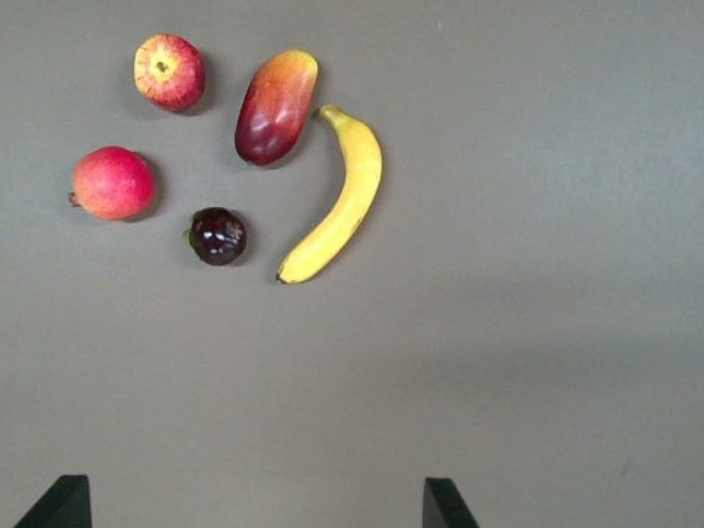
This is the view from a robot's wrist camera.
The physical width of the plain pink-red round fruit near (111, 184) comes out to 7.9 centimeters.
The longest measurement of the red-and-yellow mango-like fruit near (276, 107) is around 12.0 centimeters.
The camera is separated from the apple near (171, 72) by 54.6 centimeters.
The range from the camera to the small dark round fruit near (217, 234) is 57.3 centimeters.
In this image, the depth of the yellow banana near (338, 202) is roughly 58.1 centimeters.
